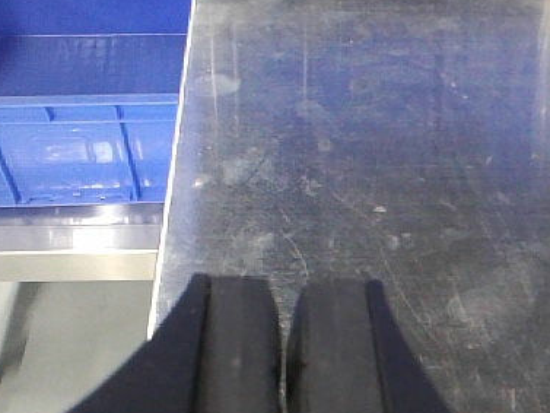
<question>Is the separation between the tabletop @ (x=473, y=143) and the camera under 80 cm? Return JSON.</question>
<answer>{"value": true}</answer>
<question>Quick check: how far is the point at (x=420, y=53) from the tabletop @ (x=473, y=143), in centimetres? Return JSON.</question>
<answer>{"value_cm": 6.9}</answer>
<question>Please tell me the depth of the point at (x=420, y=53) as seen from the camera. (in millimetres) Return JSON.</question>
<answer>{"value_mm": 389}</answer>
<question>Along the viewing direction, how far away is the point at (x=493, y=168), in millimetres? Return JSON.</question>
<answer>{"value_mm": 337}</answer>
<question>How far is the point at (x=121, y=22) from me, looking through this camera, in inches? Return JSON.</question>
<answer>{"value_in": 40.3}</answer>
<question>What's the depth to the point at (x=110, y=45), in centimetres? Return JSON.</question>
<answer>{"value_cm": 102.5}</answer>
